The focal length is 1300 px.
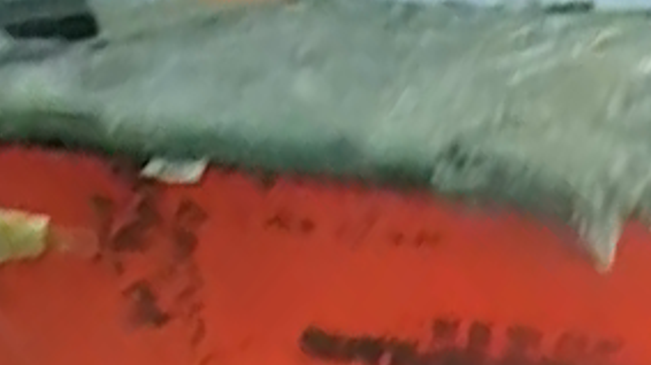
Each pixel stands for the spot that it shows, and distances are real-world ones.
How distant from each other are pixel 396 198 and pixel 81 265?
0.106 metres

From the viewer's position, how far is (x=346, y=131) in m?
0.297

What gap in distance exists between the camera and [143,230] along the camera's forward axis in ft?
1.165

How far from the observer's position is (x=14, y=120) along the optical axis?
14.32 inches

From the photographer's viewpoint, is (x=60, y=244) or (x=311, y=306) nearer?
(x=311, y=306)

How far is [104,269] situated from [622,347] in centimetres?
14.8

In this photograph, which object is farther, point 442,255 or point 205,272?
point 205,272

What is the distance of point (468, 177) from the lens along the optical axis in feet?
0.930

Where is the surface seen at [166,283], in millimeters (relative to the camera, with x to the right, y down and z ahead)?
(-43, 28, 351)

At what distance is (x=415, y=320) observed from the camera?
1.049 ft

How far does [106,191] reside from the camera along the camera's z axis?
35.2cm

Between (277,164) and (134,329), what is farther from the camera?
(134,329)

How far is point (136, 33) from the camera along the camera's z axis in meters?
0.447

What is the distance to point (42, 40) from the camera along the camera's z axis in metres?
0.387

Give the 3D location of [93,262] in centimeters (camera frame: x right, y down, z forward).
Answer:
(-6.6, 2.3, 36.5)

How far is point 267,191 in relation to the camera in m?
0.325

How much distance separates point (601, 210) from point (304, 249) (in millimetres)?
93

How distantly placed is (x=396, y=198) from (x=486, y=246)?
2.5 cm

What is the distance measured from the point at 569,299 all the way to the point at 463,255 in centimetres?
2.7

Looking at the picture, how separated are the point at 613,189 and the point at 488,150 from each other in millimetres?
32

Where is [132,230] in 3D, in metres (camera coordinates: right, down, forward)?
(-0.054, 0.013, 0.358)
